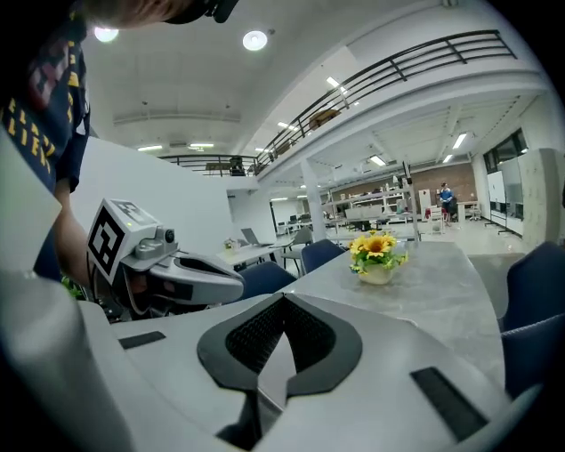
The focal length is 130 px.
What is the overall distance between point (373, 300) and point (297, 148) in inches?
139.98

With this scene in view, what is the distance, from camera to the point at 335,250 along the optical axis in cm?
88.5

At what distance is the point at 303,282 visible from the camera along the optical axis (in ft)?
1.811

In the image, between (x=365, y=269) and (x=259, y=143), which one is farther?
(x=259, y=143)

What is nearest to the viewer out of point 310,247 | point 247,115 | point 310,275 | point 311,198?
point 310,275

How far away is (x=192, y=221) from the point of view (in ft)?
8.481

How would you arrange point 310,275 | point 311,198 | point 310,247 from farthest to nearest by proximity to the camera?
point 311,198
point 310,247
point 310,275

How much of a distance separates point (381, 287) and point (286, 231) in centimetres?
822.1

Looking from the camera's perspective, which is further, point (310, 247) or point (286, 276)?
point (310, 247)

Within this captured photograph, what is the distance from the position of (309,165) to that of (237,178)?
2.738m

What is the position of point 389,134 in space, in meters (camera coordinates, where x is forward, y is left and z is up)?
(2.415, -2.629, 2.263)

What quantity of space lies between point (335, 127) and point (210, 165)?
4.130 m

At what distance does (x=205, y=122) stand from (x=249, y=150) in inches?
117.70

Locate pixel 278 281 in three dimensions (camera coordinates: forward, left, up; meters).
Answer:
(0.644, 0.018, -0.279)

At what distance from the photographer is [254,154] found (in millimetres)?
7694

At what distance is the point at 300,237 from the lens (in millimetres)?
2227

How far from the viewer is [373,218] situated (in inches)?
86.99

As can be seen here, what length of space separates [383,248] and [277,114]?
6.830 m

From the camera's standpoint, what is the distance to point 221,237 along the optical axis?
9.779ft

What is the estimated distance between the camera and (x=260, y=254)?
1.243 m

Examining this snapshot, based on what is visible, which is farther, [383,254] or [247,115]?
[247,115]

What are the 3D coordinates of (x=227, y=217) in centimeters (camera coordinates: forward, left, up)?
(308.6, 132.2, 20.4)

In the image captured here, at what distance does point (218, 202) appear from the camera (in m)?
2.964
